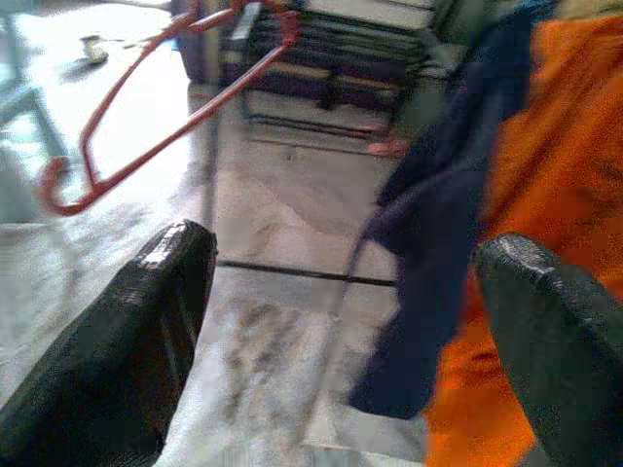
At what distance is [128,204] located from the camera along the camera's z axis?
114.4cm

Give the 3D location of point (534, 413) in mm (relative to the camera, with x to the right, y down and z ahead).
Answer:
(45, 36, 79)

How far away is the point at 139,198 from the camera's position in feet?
3.83

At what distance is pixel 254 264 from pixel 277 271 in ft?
0.21

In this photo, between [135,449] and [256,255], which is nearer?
[135,449]

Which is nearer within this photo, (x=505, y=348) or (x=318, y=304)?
(x=505, y=348)

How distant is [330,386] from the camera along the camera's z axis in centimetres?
86.1

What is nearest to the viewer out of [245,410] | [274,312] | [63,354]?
[63,354]

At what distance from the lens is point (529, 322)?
0.08 metres

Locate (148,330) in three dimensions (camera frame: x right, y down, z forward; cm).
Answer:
(-2.6, 1.6, 6.4)

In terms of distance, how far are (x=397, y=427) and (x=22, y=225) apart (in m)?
0.99

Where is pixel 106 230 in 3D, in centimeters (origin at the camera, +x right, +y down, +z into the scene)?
(-54.6, -0.3, 106.1)

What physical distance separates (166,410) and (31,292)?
102.1cm

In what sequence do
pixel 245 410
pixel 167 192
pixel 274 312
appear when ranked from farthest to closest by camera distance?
pixel 167 192 → pixel 274 312 → pixel 245 410

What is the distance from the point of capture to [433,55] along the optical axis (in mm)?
1039

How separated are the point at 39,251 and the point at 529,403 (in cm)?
114.2

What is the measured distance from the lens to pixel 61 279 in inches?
36.49

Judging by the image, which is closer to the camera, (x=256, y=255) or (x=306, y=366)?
(x=306, y=366)

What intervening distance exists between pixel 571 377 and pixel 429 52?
115.7 centimetres

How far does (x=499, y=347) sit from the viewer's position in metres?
0.09

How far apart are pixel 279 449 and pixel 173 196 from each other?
30.55 inches

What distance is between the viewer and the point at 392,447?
0.80 m

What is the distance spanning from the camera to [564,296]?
0.07 m
